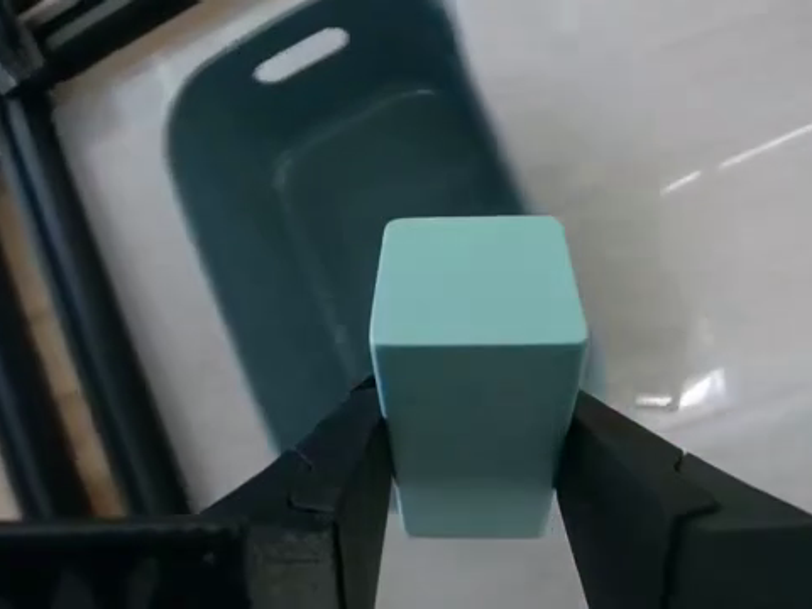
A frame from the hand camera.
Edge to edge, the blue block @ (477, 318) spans 2.9 centimeters.
